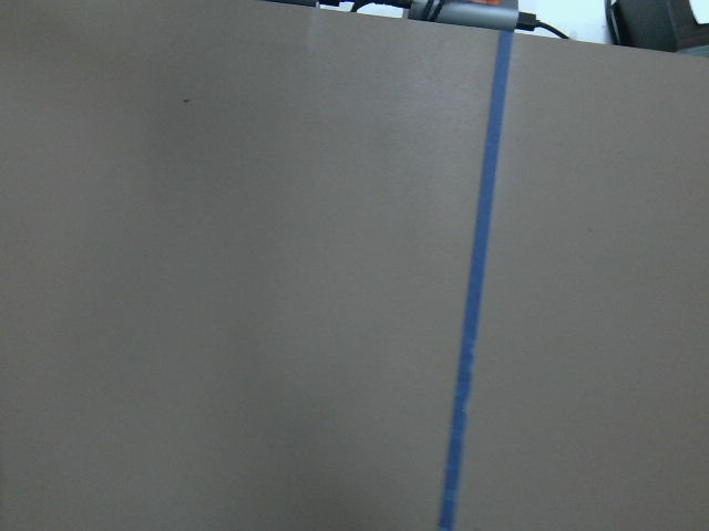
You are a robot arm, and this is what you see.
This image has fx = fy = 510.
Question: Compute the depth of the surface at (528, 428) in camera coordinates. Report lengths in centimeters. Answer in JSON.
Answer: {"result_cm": 34.5}

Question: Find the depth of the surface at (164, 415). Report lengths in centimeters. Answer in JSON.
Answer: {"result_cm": 33.7}

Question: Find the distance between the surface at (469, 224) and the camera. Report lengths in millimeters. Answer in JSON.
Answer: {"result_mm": 357}

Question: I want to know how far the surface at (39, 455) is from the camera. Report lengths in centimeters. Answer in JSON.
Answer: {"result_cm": 33.2}

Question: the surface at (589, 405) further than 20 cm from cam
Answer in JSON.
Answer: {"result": true}

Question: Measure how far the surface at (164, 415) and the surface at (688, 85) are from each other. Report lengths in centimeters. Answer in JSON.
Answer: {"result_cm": 43.5}

